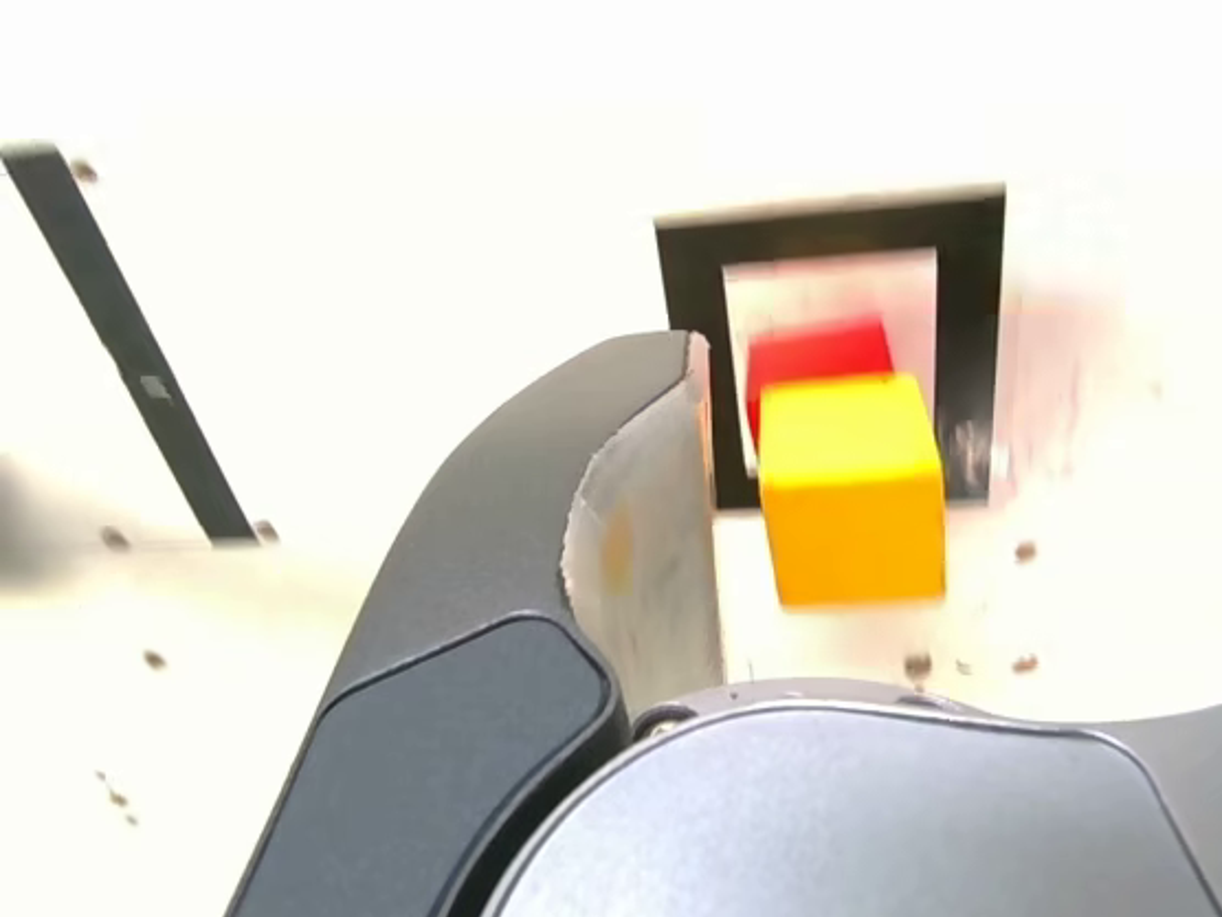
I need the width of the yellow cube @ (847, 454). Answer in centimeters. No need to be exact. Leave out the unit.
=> 4
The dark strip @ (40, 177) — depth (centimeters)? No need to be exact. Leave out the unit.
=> 25
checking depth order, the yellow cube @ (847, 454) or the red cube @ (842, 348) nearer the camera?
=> yellow cube
